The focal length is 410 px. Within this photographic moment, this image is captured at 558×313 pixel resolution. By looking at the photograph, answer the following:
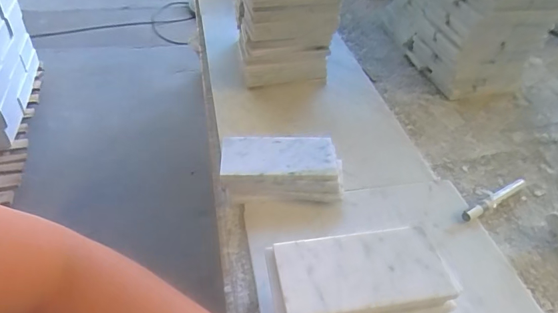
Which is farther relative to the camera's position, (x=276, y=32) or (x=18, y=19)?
(x=18, y=19)

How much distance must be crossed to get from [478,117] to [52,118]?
57.97 inches

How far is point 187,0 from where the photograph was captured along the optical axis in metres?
1.951

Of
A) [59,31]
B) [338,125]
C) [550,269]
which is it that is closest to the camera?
[550,269]

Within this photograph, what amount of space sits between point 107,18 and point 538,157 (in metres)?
1.803

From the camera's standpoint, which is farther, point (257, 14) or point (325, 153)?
point (257, 14)

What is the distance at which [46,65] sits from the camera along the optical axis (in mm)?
1704

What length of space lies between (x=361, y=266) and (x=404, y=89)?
501mm

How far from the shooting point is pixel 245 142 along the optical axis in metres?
0.554

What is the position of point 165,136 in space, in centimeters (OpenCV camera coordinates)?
(-46.2, -8.0, 165.1)

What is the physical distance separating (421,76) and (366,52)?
131 mm

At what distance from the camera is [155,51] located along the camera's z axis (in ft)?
6.211

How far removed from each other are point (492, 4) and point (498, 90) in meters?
0.177

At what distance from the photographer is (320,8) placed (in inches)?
26.38

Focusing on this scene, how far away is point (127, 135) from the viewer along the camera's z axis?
1626 mm

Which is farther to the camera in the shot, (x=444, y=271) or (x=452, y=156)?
(x=452, y=156)

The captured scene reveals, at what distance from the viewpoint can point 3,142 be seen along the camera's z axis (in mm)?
1342

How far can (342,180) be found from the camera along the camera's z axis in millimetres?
567

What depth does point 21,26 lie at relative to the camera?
1.501 meters

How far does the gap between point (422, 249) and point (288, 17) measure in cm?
43.5

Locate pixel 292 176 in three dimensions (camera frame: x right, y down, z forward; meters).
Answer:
(0.017, 0.025, 0.523)

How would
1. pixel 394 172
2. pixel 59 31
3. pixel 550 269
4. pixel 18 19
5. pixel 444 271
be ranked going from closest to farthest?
pixel 444 271 → pixel 550 269 → pixel 394 172 → pixel 18 19 → pixel 59 31

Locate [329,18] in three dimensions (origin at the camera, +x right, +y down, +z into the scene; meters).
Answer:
(0.084, -0.232, 0.681)
